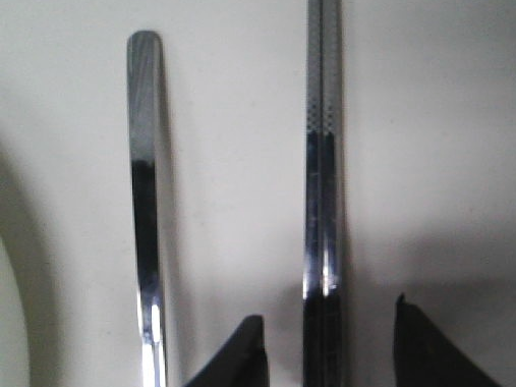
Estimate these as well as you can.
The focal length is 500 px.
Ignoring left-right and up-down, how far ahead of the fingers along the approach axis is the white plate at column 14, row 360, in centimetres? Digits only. 2.0
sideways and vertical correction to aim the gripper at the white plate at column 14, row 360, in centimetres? 8.9 to the left, 1.8 down
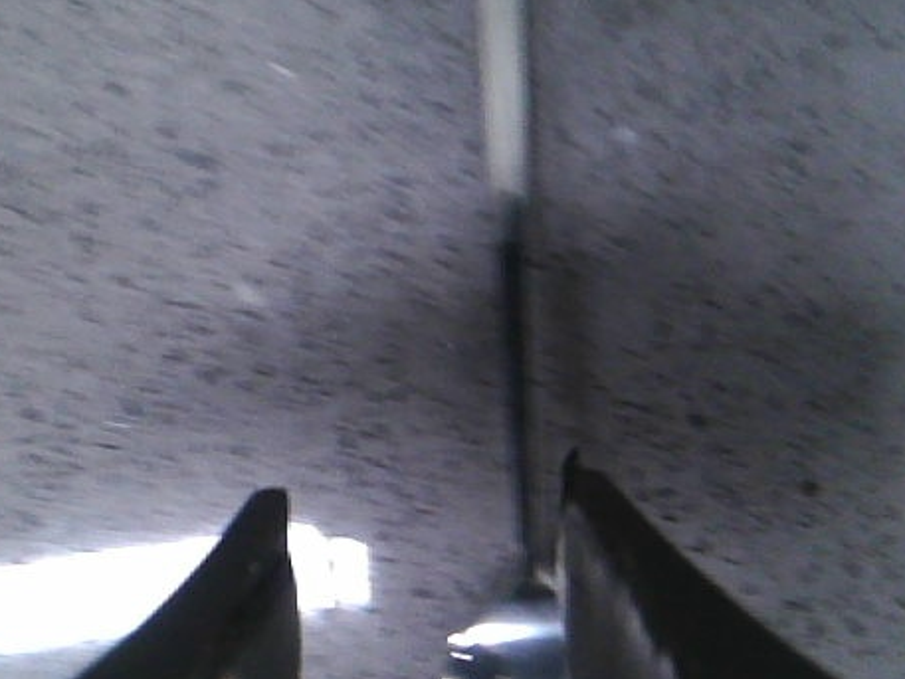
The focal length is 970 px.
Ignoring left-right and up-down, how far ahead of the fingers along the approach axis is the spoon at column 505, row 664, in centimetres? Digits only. 6.5
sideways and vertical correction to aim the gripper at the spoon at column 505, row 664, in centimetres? 1.7 to the right, 7.4 down
